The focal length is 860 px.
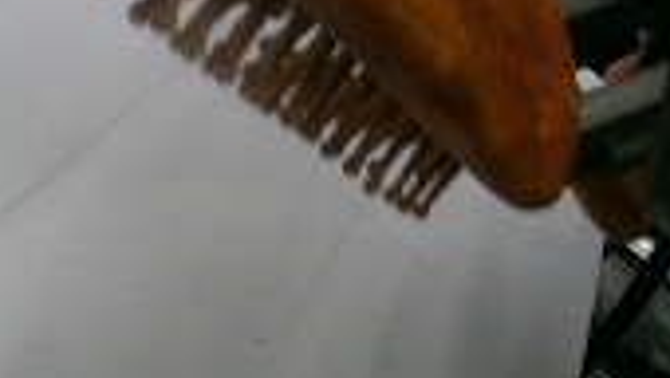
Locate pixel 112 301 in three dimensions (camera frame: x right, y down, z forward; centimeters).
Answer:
(-6.8, 3.4, 25.7)

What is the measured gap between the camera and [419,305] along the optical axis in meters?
0.339

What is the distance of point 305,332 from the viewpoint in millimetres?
296

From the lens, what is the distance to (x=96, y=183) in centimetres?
27.9

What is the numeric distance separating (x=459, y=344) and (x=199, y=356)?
115 millimetres

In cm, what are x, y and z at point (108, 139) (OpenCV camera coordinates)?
(-8.0, -1.7, 29.4)

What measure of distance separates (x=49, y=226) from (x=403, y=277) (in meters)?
0.144

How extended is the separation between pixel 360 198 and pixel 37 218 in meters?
0.142

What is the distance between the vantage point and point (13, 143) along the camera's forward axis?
26.8 cm

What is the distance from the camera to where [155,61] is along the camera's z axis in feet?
1.093

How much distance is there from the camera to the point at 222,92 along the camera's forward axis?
13.59 inches

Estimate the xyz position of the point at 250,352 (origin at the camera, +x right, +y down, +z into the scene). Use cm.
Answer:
(-2.8, 5.2, 27.8)

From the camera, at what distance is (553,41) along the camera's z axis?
14.1 cm

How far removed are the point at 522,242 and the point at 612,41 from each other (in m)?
0.198

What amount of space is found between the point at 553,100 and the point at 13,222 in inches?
6.83

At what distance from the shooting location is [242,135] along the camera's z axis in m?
0.338

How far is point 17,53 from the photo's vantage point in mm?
291
